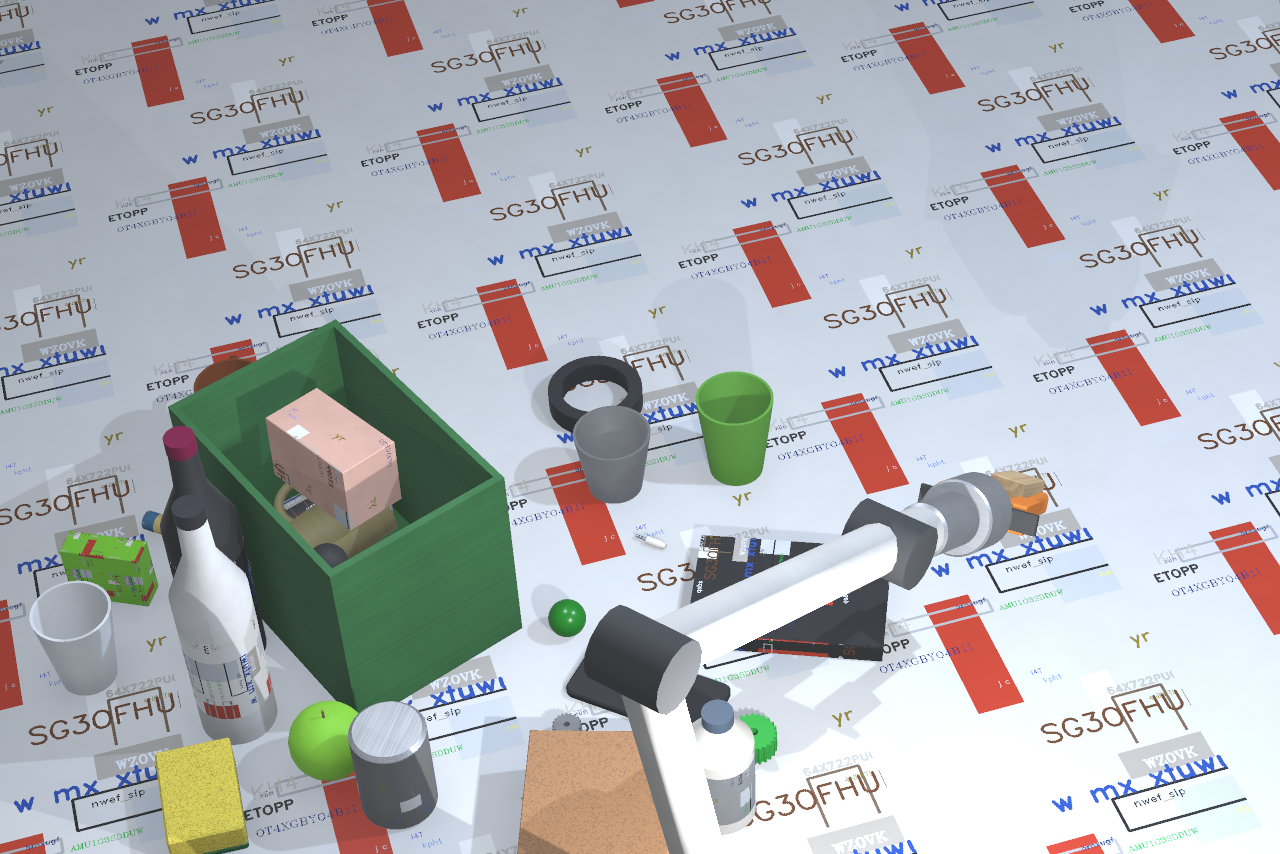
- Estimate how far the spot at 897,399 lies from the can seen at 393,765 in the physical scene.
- About 2.5 feet apart.
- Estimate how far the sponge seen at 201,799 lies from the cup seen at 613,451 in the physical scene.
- About 2.0 feet apart.
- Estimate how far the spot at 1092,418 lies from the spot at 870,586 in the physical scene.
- About 1.2 feet apart.
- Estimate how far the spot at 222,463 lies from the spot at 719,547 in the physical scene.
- About 1.7 feet apart.
